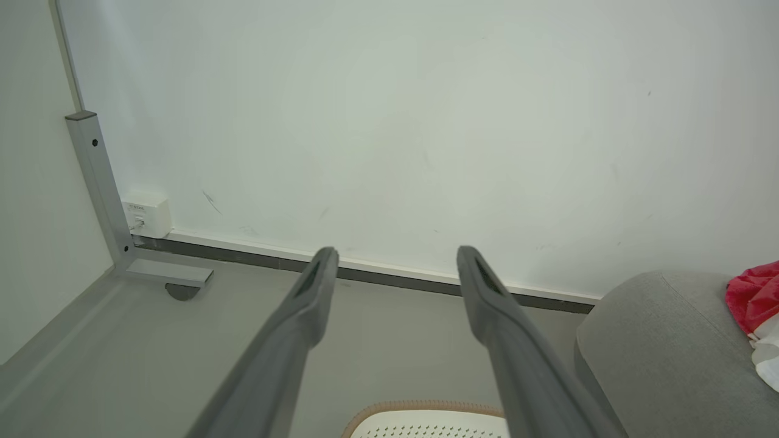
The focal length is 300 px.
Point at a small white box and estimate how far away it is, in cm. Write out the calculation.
Location: (146, 213)
Edges: (144, 192), (149, 236)
Size in the image = sqrt((149 - 144)^2 + (236 - 192)^2) = 44 px
Physical size ≈ 9.9 cm
Depth = focal length * physical size / size in the image = 300 * 9.9 / 44 = 67.5 cm
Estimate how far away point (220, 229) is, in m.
0.711
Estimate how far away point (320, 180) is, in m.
0.649
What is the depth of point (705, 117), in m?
0.579
